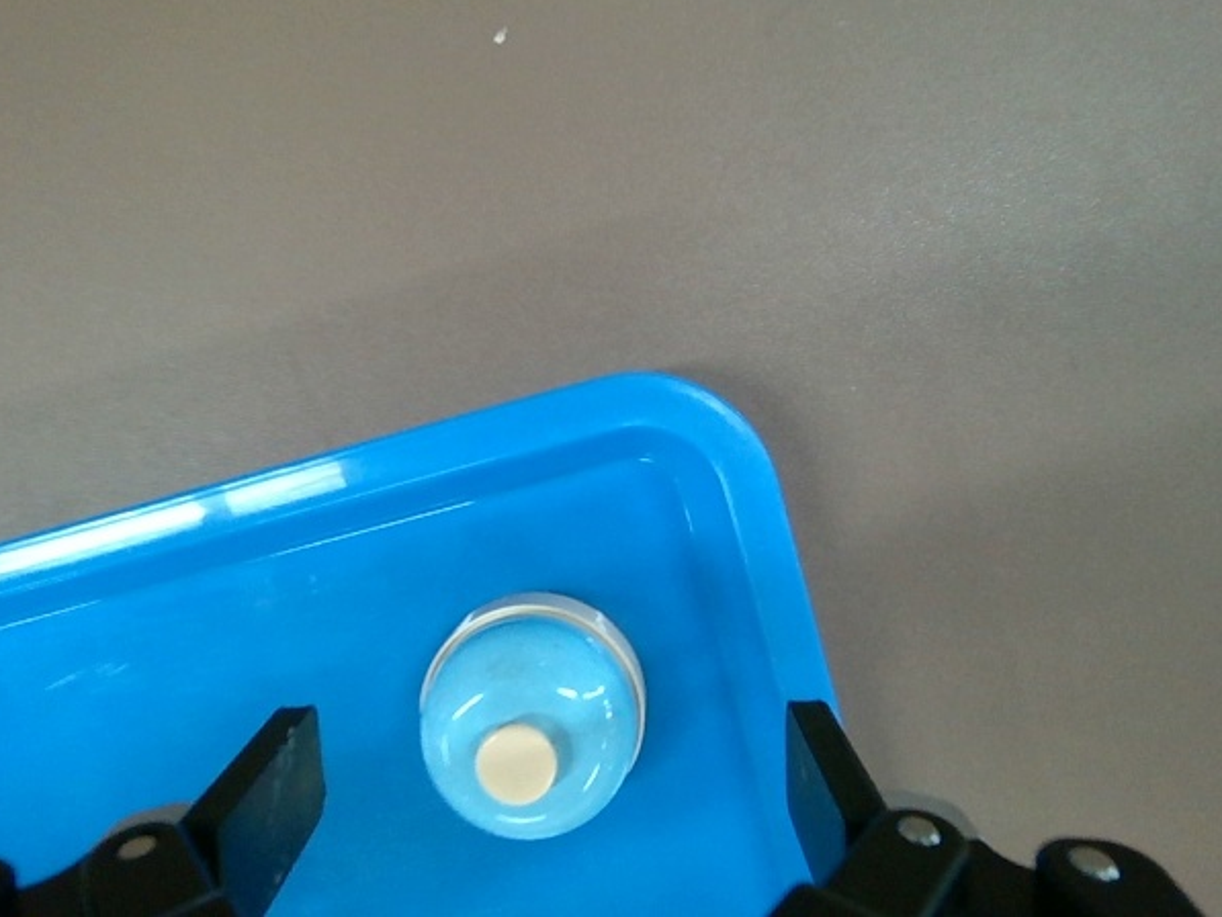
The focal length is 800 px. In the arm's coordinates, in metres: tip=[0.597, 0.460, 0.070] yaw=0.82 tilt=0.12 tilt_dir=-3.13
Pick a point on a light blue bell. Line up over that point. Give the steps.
Light blue bell: pixel (531, 711)
Spot straight below the gripper: (575, 652)
Gap right in the picture ≈ -0.010 m
Gap up in the picture ≈ -0.012 m
Picture right, in the arm's axes = (cos(yaw), sin(yaw)) = (cos(0.82), sin(0.82)) = (0.682, 0.731)
Picture up, in the arm's axes = (-sin(yaw), cos(yaw)) = (-0.731, 0.682)
Move = gap right × picture right + gap up × picture up = -0.010 × (0.682, 0.731) + (-0.012) × (-0.731, 0.682) = (0.002, -0.015) m
New position = tip + move = (0.597, 0.460) + (0.002, -0.015) = (0.599, 0.445) m
Length of the move = √(0.002² + (-0.015)²) = 0.015 m
Lined up before moving (within 0.02 m)? 0.015 < 0.02, so yes
